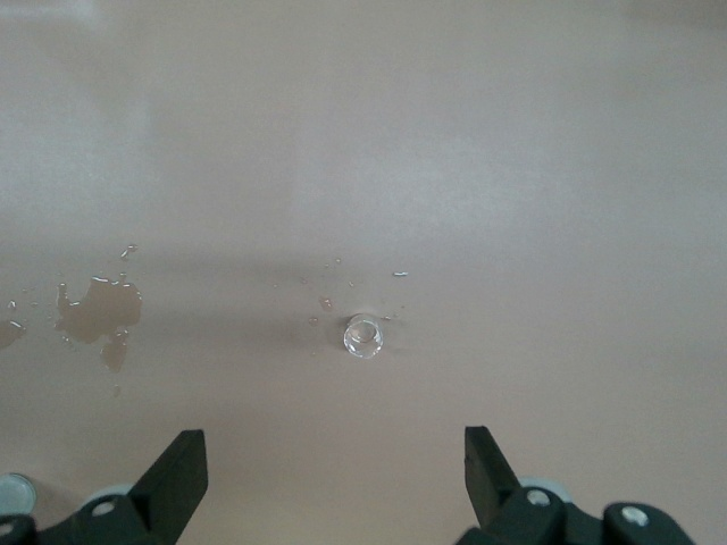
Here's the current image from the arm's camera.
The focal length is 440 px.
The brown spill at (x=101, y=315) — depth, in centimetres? 63.0 cm.
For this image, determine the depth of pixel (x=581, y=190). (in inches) 24.5 in.
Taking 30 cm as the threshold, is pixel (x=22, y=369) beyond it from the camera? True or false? True.
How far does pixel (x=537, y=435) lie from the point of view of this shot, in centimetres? 66.4 cm.
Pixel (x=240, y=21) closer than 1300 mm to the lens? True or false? True.
